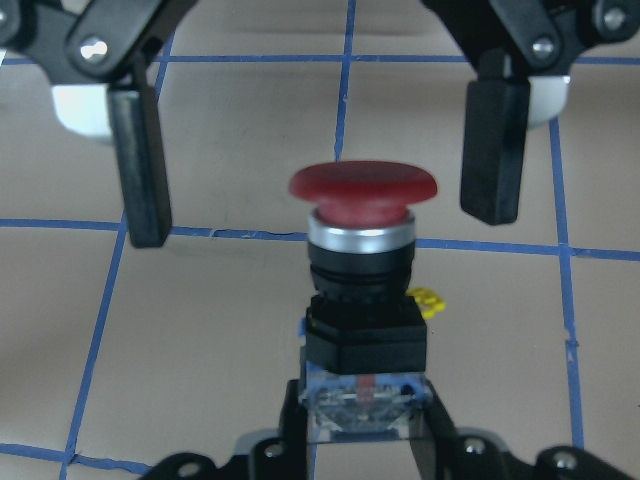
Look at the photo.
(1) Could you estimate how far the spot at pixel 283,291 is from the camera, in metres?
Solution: 0.49 m
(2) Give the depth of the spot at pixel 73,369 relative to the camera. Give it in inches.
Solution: 19 in
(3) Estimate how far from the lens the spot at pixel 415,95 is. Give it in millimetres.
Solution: 548 mm
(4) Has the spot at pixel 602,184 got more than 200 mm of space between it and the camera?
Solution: yes
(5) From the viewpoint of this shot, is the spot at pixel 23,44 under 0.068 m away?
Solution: no
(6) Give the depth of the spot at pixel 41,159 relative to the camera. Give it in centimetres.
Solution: 57 cm
